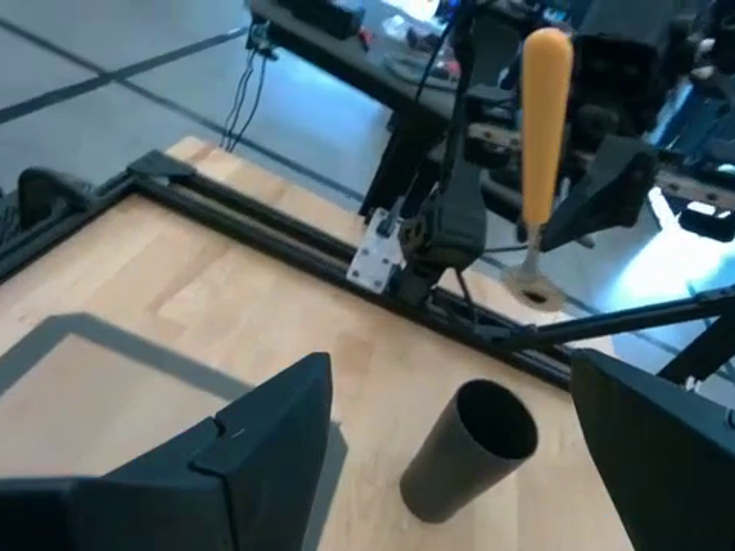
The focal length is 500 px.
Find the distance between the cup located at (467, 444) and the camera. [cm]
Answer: Somewhere near 36.8cm.
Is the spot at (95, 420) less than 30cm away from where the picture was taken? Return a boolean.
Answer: false
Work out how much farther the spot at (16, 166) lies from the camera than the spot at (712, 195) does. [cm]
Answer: About 158.0cm further away.
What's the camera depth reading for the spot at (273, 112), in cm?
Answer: 287.3cm from the camera.
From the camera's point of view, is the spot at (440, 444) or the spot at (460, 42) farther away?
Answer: The spot at (460, 42) is the more distant one.
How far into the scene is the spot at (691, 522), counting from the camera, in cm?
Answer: It's about 6.6cm away.
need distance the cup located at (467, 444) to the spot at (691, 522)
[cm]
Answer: Approximately 31.7cm.
